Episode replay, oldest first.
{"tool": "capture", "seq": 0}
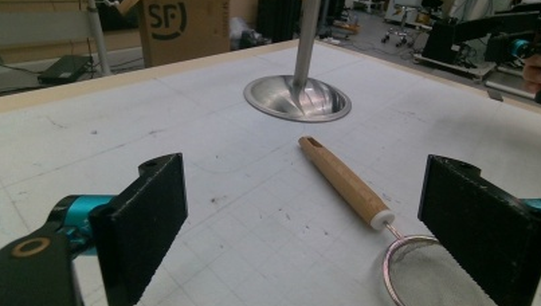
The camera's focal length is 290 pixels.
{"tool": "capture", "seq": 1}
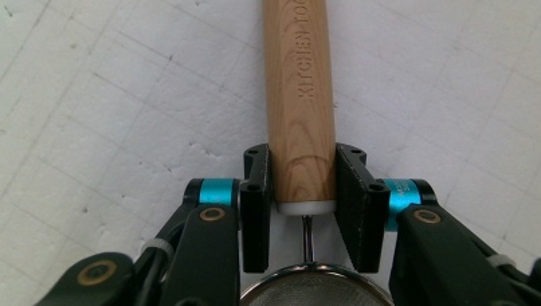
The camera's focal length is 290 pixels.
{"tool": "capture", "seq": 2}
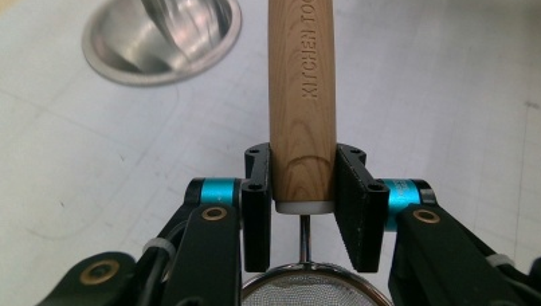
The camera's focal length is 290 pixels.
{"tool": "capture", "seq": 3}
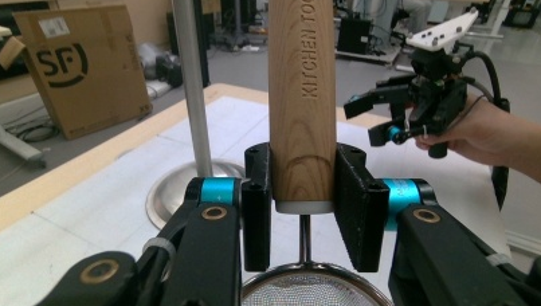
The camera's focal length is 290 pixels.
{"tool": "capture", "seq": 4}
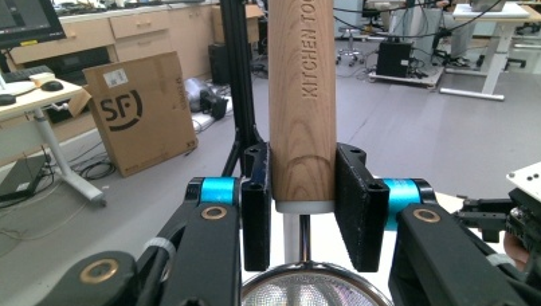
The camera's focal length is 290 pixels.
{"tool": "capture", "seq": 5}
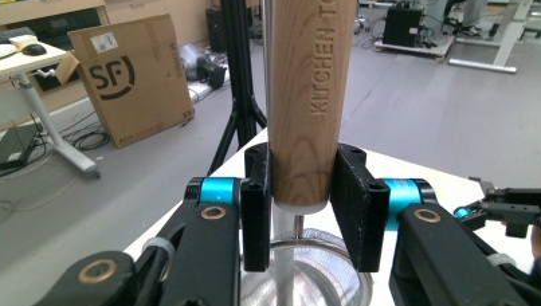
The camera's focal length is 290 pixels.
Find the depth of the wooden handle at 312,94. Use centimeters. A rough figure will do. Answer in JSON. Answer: {"answer_cm": 9}
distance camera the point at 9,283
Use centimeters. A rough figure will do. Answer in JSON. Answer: {"answer_cm": 107}
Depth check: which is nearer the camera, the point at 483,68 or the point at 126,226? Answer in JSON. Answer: {"answer": "point at 126,226"}
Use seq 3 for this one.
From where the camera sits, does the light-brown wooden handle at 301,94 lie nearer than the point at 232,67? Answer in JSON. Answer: {"answer": true}
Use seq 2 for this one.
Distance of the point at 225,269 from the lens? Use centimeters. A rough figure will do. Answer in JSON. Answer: {"answer_cm": 5}
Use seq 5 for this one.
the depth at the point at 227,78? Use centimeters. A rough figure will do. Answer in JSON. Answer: {"answer_cm": 245}
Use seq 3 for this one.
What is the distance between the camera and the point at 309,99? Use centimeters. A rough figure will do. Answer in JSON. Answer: {"answer_cm": 10}
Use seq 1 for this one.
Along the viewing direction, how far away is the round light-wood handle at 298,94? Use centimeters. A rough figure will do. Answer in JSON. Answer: {"answer_cm": 9}
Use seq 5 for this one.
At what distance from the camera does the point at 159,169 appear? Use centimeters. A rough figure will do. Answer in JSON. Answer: {"answer_cm": 159}
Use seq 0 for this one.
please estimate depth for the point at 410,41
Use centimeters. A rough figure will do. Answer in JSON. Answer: {"answer_cm": 377}
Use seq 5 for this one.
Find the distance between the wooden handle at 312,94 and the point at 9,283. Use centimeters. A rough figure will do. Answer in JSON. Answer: {"answer_cm": 147}
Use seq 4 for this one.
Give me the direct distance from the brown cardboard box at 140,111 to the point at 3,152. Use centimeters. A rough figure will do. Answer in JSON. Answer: {"answer_cm": 67}
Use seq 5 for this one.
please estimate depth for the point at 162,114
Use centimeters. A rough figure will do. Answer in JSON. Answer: {"answer_cm": 184}
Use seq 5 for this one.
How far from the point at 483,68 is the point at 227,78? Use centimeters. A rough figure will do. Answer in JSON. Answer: {"answer_cm": 236}
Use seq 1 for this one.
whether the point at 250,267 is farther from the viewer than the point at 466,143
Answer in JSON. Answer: {"answer": false}
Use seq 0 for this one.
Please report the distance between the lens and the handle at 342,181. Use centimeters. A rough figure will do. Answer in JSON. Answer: {"answer_cm": 24}
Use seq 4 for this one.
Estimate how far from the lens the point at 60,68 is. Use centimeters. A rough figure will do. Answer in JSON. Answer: {"answer_cm": 213}
